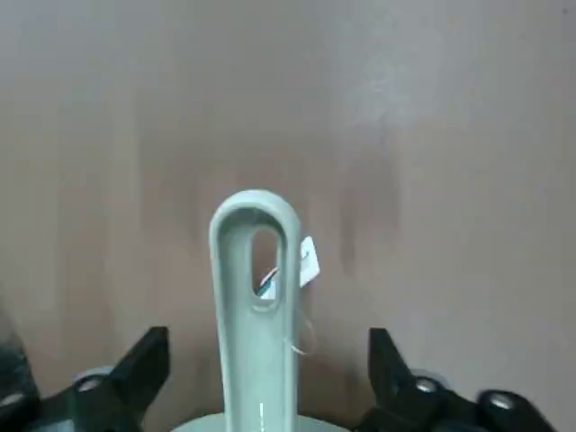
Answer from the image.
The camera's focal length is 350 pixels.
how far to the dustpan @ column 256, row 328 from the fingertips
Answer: 7 millimeters.
